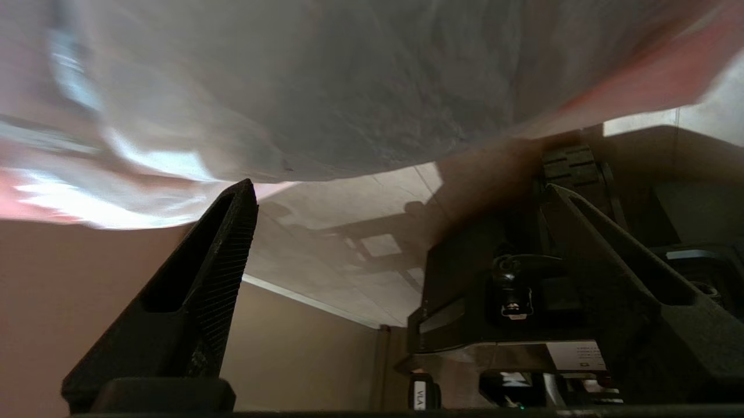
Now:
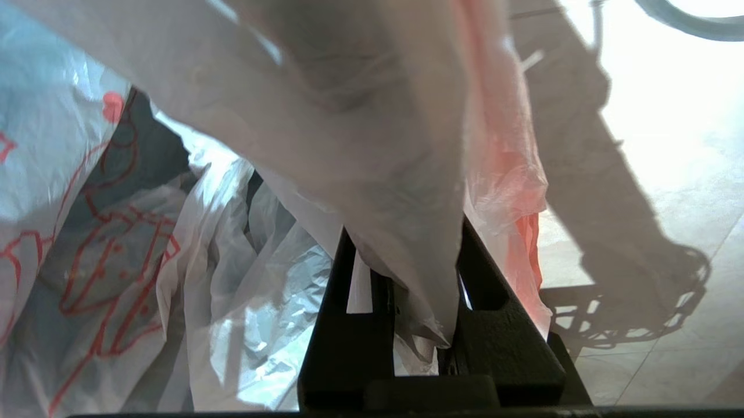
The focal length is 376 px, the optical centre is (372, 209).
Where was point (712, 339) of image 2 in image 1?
out of view
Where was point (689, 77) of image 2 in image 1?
out of view
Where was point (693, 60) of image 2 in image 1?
out of view
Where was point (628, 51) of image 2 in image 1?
out of view
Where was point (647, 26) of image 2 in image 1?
out of view
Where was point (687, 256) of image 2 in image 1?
out of view
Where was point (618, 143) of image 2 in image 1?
out of view
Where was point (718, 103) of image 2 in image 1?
out of view
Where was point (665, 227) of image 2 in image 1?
out of view
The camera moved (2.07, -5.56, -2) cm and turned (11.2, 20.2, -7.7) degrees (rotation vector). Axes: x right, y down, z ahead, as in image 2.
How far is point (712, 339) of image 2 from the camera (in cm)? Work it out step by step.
Match in image 1: out of view, so can't triangulate
Depth by eye ≈ 56.7 cm
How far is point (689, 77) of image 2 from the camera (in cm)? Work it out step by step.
Match in image 1: out of view, so can't triangulate
Depth by eye ≈ 36.3 cm
